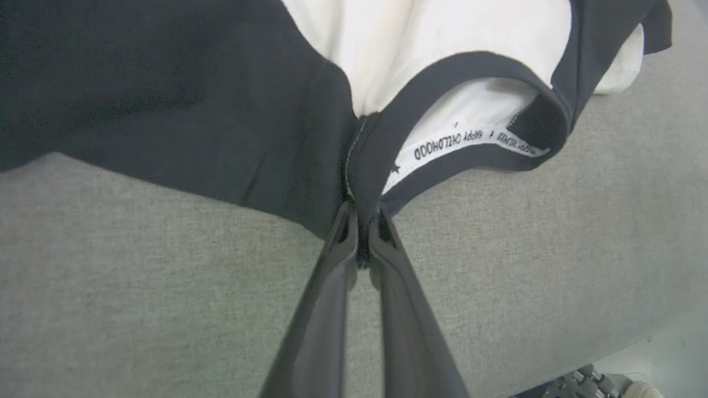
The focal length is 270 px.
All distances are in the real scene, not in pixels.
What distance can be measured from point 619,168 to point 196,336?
0.992ft

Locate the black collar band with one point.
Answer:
[459, 62]

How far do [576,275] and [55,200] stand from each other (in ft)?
0.96

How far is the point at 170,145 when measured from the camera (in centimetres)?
12.1

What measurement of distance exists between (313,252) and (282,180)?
3.9cm

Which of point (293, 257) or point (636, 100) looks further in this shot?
point (636, 100)

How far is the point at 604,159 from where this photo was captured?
0.20 metres

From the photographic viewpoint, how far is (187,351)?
0.12 meters

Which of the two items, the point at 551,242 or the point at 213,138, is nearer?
the point at 213,138

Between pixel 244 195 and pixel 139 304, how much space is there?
0.06m

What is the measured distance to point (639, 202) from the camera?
0.20m

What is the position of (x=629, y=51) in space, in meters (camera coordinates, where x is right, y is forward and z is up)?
(0.217, 0.197, 0.106)

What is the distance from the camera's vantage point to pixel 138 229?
11.6cm

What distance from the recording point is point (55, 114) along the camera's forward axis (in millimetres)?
105

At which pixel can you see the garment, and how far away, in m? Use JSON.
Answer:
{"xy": [470, 30], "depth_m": 0.132}

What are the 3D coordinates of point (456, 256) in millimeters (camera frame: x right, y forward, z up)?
(60, 155, -39)

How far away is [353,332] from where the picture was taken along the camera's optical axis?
0.448 ft

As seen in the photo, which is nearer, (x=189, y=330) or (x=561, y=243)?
(x=189, y=330)

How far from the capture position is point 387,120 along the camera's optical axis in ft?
0.36
